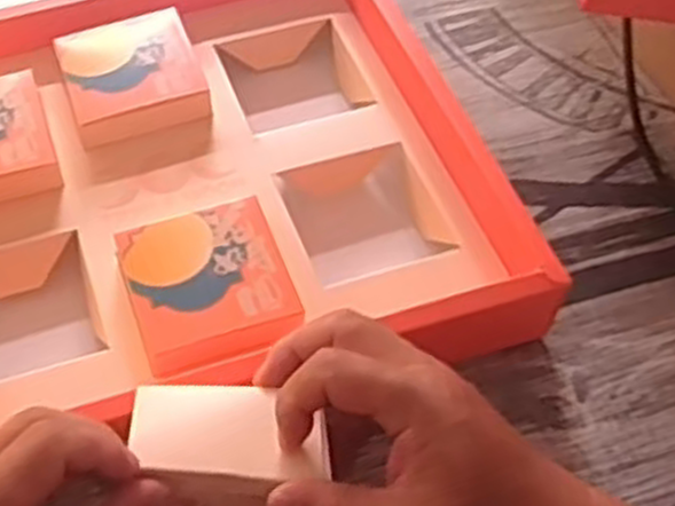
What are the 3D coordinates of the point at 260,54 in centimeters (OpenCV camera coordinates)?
(-5.7, -14.3, 65.5)

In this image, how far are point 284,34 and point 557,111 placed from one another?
7.77 inches

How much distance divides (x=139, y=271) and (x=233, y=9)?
0.799 ft

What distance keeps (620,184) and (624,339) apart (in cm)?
11.4

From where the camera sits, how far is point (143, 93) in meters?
0.572

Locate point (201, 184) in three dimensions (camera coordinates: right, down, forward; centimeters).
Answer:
(-8.6, -4.2, 56.0)

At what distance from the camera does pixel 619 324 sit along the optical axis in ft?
1.846

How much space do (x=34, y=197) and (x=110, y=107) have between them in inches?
2.96

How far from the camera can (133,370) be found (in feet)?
1.565

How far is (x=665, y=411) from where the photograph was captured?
1.738 ft

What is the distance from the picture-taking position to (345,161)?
608mm

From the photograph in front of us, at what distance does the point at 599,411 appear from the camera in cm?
52.7

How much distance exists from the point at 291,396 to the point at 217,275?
126 millimetres

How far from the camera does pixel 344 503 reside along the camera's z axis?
1.255 feet

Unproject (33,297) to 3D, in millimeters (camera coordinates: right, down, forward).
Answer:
(-183, 26, 528)

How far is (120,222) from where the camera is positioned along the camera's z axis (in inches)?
21.25

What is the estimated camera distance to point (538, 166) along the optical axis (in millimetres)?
625
